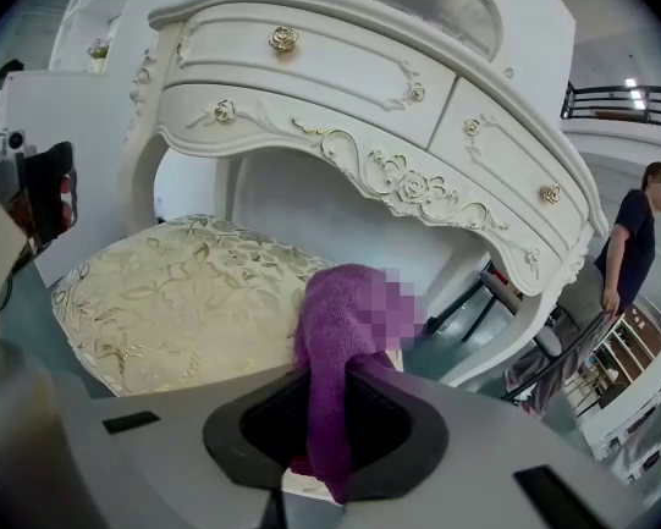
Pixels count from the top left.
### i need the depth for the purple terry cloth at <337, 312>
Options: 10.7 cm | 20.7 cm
10.7 cm

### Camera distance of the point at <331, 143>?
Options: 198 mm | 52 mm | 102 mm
198 mm

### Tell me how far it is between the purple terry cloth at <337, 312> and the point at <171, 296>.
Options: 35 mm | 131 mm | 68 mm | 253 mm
131 mm

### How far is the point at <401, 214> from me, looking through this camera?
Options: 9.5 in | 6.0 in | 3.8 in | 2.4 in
9.5 in

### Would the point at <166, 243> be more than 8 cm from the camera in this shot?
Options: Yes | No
Yes

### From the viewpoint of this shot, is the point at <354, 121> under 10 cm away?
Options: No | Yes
No

